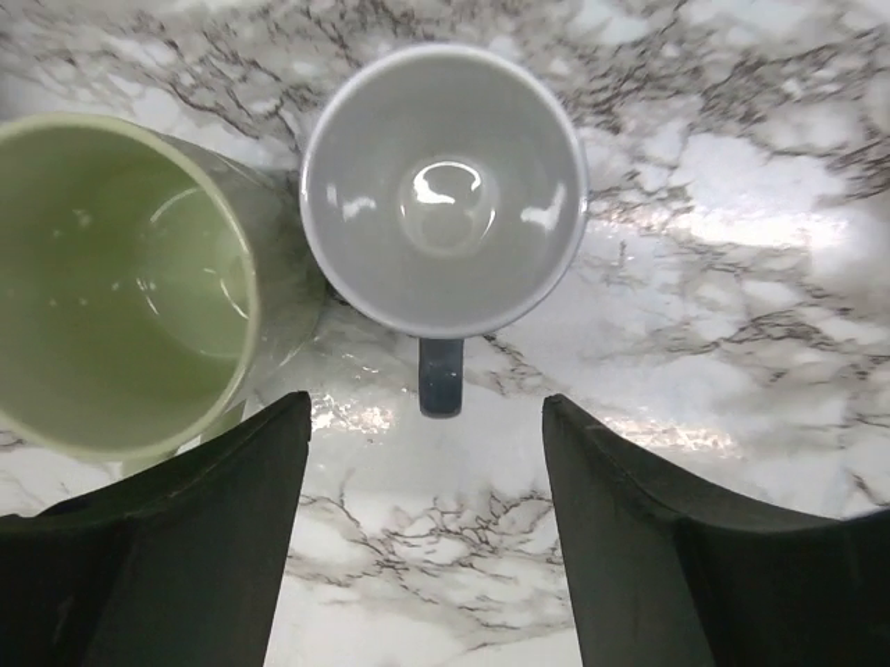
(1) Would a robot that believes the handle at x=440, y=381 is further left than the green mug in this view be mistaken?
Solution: yes
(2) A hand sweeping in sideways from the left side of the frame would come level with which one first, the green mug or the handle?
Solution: the green mug
